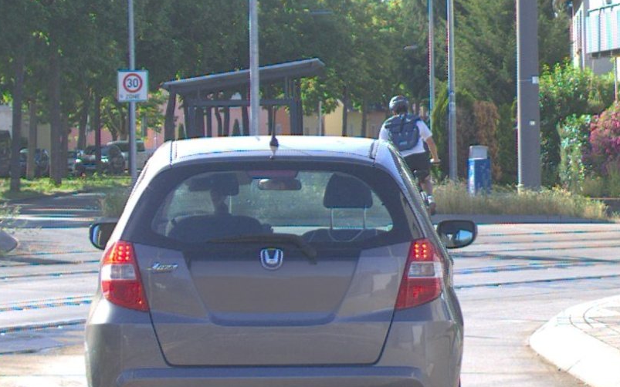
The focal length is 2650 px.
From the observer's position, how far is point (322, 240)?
1113 centimetres

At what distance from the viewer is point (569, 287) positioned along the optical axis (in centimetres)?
2538

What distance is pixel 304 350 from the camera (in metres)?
11.0

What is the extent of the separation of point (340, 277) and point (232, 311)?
50cm

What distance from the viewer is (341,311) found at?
429 inches

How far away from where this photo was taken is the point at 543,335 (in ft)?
66.7

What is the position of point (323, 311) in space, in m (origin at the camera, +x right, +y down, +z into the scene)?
(0.06, 0.48, 10.91)

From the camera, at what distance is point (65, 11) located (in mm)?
71730

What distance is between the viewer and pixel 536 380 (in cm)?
1683

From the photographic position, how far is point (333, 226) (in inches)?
433

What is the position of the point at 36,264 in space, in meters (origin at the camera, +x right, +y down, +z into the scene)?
(-3.03, 0.79, 29.50)

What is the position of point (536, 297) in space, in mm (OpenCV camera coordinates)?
(2106, 952, 24473)

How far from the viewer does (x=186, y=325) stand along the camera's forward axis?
11062mm
